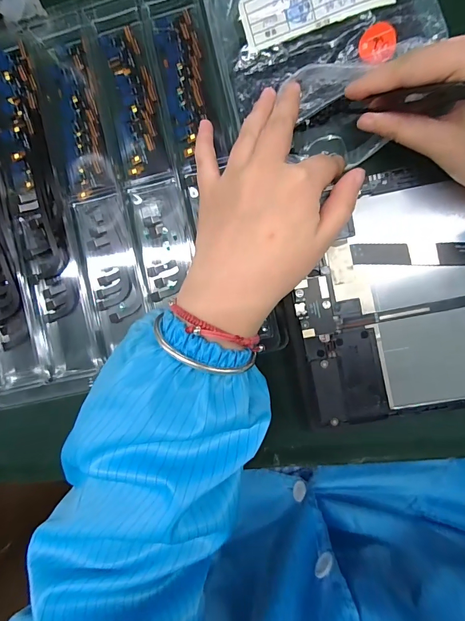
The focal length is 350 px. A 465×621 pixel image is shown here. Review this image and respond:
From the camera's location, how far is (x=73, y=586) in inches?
7.39

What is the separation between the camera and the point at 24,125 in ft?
0.811

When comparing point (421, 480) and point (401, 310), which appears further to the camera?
point (421, 480)

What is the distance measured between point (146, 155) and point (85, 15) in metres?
0.109

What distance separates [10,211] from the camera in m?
0.244

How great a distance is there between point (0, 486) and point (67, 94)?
645mm

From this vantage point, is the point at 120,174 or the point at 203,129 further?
the point at 120,174

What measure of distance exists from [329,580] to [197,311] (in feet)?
0.732

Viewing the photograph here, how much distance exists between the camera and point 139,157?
248 mm

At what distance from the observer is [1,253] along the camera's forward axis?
247 mm

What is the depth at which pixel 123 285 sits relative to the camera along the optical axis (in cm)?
25.0

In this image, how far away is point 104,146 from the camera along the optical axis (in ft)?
0.822

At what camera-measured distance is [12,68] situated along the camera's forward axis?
245 mm

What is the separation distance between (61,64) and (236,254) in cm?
21.2

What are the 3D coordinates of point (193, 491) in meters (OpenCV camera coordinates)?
(-0.020, 0.091, 0.182)

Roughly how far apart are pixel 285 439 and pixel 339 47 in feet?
0.887

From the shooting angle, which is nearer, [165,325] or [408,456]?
[165,325]

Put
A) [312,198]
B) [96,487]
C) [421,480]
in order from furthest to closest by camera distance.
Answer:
[421,480] > [96,487] > [312,198]

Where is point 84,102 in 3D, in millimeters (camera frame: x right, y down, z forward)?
(-111, -156, 253)

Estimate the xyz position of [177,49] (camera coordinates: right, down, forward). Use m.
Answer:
(-0.040, -0.191, 0.246)

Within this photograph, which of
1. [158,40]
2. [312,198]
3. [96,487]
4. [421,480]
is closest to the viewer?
[312,198]

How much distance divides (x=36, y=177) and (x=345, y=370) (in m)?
0.251

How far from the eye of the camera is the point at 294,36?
0.752 feet
